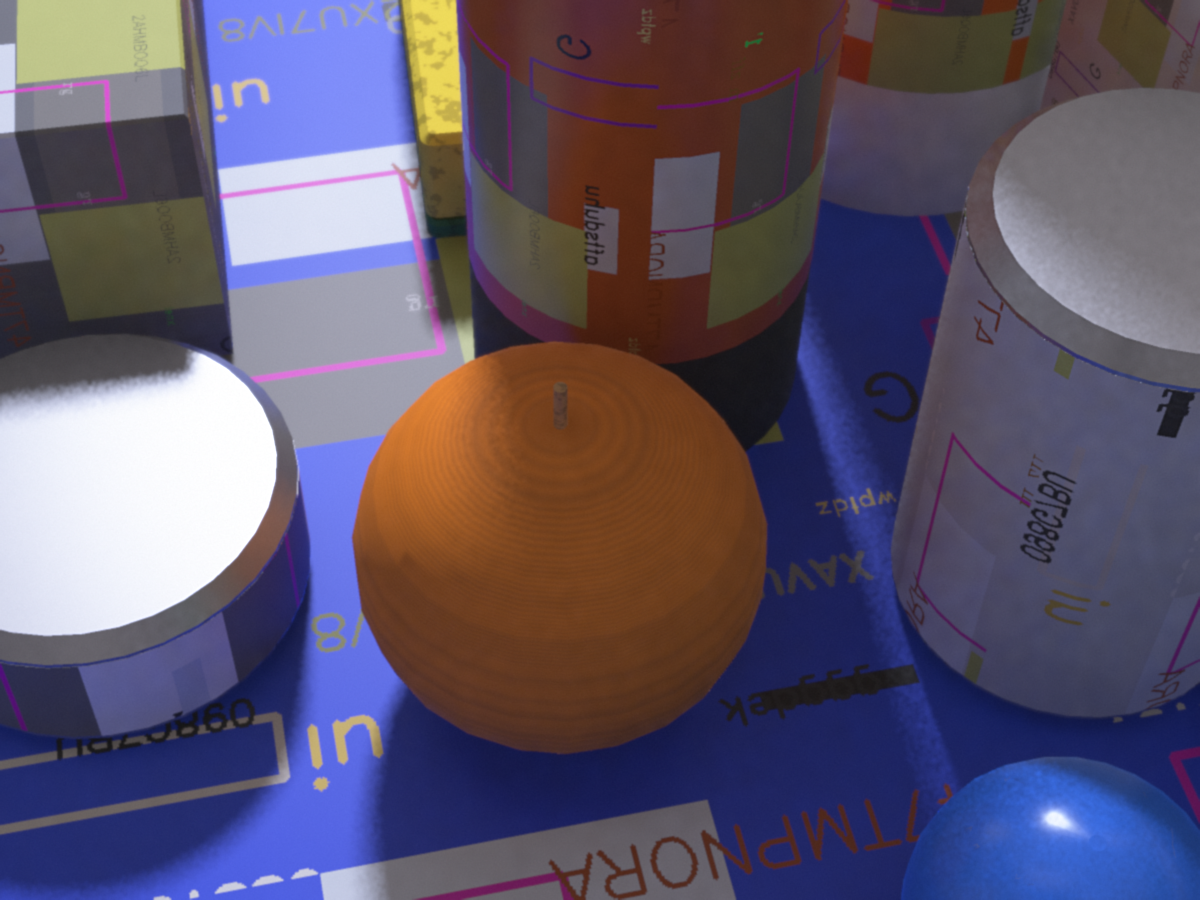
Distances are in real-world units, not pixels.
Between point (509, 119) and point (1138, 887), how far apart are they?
0.178 metres

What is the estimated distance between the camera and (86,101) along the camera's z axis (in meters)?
0.408

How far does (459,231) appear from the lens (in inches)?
19.17

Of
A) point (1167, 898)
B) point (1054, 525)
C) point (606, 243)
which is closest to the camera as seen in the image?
point (1167, 898)

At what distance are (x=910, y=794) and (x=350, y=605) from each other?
0.123 meters

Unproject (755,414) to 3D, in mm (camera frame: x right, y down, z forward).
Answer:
(35, -8, 439)

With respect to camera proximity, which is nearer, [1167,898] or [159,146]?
[1167,898]

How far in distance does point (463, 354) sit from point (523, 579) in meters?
0.130

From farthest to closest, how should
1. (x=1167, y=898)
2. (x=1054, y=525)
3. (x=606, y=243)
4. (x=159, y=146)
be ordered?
(x=159, y=146) > (x=606, y=243) > (x=1054, y=525) > (x=1167, y=898)

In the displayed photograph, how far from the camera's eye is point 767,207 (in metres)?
0.386

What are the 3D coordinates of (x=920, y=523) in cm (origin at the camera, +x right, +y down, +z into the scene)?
(6.4, 1.5, 39.4)

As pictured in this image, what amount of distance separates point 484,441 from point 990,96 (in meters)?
0.182

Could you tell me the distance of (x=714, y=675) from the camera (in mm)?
369

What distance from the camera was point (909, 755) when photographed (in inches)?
15.66

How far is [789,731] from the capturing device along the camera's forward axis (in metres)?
0.401

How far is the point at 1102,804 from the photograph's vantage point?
328 mm

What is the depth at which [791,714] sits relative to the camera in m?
0.403

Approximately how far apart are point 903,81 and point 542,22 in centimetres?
14.2

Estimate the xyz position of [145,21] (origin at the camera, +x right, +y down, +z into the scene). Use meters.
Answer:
(-0.098, -0.093, 0.425)

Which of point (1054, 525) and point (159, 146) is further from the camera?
point (159, 146)

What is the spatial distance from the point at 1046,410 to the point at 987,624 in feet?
0.211

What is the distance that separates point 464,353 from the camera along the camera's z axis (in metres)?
0.465
